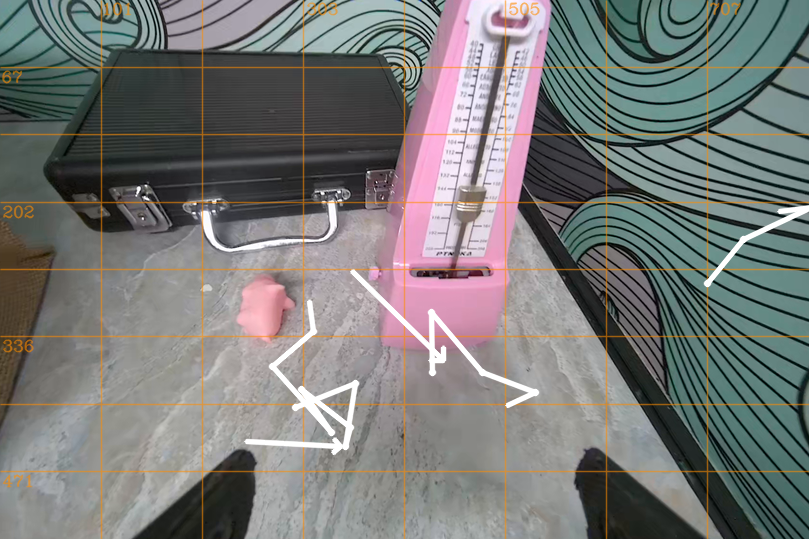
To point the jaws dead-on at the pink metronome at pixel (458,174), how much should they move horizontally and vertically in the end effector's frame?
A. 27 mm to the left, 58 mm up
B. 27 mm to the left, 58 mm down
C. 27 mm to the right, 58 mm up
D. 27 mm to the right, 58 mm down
C. 27 mm to the right, 58 mm up
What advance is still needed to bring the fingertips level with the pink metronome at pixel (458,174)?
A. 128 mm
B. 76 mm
A. 128 mm
